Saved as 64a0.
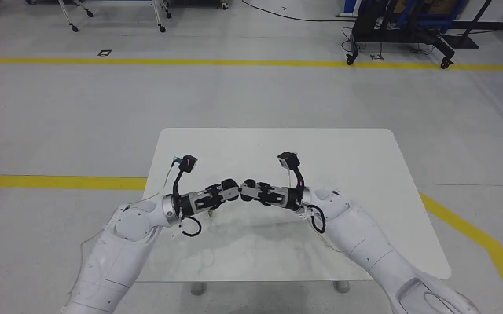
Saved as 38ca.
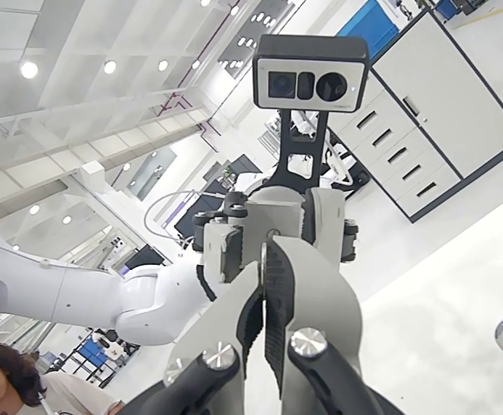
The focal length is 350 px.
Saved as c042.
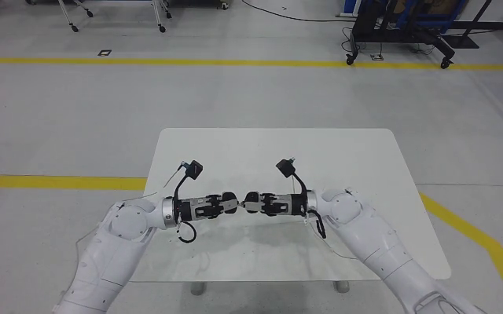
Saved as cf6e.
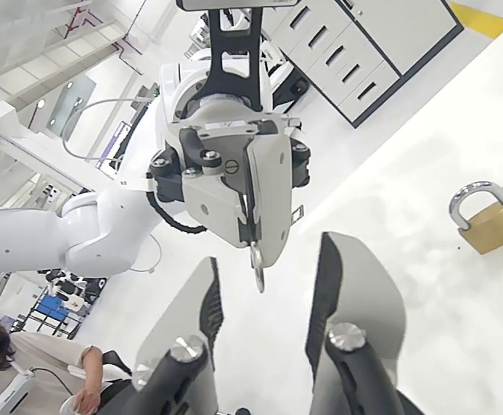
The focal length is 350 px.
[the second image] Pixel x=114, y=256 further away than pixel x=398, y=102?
Yes
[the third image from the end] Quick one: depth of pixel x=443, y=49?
~5.4 ft
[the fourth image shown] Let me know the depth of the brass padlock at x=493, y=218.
~0.8 ft
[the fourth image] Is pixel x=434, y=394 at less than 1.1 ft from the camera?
Yes
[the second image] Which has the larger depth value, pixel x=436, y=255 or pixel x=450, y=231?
Pixel x=450, y=231
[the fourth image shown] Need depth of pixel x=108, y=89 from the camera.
~18.8 ft
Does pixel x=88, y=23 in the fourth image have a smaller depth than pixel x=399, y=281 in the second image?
No
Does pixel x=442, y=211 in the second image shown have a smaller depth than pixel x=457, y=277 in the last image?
No
